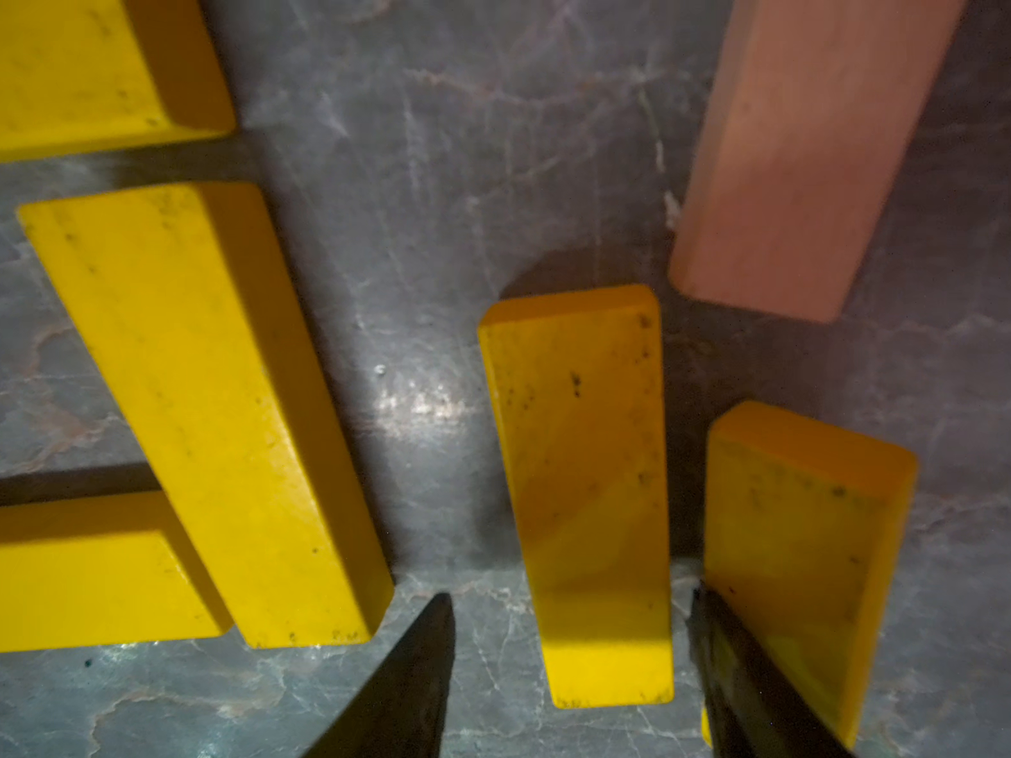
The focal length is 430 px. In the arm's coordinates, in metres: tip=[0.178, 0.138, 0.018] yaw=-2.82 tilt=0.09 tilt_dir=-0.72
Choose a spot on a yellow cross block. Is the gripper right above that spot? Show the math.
Yellow cross block: pixel (79, 572)
Spot straight below the gripper: (573, 623)
Error right in the picture: about -0.107 m
Error up in the picture: about 0.010 m
Picture right, in the arm's axes = (cos(yaw), sin(yaw)) = (cos(-2.82), sin(-2.82)) = (-0.949, -0.316)
Picture up, in the arm's axes = (-sin(yaw), cos(yaw)) = (0.316, -0.949)
Move = error right * picture right + error up * picture up = -0.107 * (-0.949, -0.316) + 0.010 * (0.316, -0.949) = (0.105, 0.024) m
Goal = tip + move = (0.178, 0.138) + (0.105, 0.024) = (0.283, 0.162) m
Distance to move = sqrt(0.105^2 + 0.024^2) = 0.108 m
Lined up (within 0.02 m)? 0.108 >= 0.02, so no
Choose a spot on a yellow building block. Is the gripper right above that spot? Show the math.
Yellow building block: pixel (164, 265)
Spot straight below the gripper: (573, 623)
Error right in the picture: about -0.065 m
Error up in the picture: about 0.072 m
Picture right, in the arm's axes = (cos(yaw), sin(yaw)) = (cos(-2.82), sin(-2.82)) = (-0.949, -0.316)
Picture up, in the arm's axes = (-sin(yaw), cos(yaw)) = (0.316, -0.949)
Move = error right * picture right + error up * picture up = -0.065 * (-0.949, -0.316) + 0.072 * (0.316, -0.949) = (0.084, -0.048) m
Goal = tip + move = (0.178, 0.138) + (0.084, -0.048) = (0.262, 0.090) m
Distance to move = sqrt(0.084^2 + (-0.048)^2) = 0.097 m
Lined up (within 0.02 m)? 0.097 >= 0.02, so no
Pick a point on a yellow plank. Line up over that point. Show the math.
Yellow plank: pixel (806, 485)
Spot straight below the gripper: (573, 623)
Error right in the picture: about 0.037 m
Error up in the picture: about 0.042 m
Picture right, in the arm's axes = (cos(yaw), sin(yaw)) = (cos(-2.82), sin(-2.82)) = (-0.949, -0.316)
Picture up, in the arm's axes = (-sin(yaw), cos(yaw)) = (0.316, -0.949)
Move = error right * picture right + error up * picture up = 0.037 * (-0.949, -0.316) + 0.042 * (0.316, -0.949) = (-0.022, -0.052) m
Goal = tip + move = (0.178, 0.138) + (-0.022, -0.052) = (0.156, 0.086) m
Distance to move = sqrt((-0.022)^2 + (-0.052)^2) = 0.056 m
Lined up already (within 0.02 m)? 0.056 >= 0.02, so no
